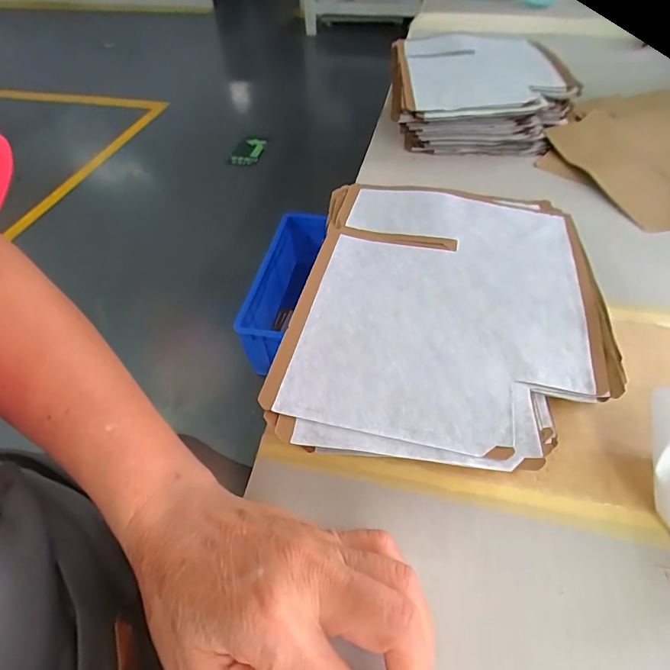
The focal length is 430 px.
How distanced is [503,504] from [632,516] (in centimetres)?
7.0

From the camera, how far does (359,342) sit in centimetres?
27.6

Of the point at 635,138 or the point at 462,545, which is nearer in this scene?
the point at 462,545

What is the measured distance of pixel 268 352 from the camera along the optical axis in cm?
107.6

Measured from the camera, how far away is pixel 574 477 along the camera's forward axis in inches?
10.05

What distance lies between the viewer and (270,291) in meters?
1.269

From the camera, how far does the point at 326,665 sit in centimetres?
15.8

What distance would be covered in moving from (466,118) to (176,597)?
1.618 feet

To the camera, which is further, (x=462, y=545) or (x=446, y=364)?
(x=446, y=364)

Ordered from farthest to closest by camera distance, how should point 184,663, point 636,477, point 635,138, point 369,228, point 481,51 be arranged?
1. point 481,51
2. point 635,138
3. point 369,228
4. point 636,477
5. point 184,663

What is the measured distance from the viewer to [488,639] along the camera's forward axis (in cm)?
20.5

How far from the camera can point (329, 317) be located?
11.41 inches

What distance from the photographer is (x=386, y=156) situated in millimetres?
519

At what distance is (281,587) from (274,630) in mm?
14

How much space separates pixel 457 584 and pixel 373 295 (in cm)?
17.9

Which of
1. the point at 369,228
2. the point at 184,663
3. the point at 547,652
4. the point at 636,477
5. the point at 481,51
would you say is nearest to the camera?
the point at 184,663

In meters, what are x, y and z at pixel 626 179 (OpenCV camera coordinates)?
(0.307, -0.164, 0.456)

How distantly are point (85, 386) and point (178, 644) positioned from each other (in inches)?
5.49

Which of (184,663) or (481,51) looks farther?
(481,51)

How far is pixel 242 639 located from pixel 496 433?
0.154 m

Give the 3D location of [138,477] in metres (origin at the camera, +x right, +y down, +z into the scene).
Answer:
(-0.098, 0.071, 0.215)

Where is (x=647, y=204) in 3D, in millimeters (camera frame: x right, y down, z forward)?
(307, -128, 424)

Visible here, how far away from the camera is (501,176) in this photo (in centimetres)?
50.4
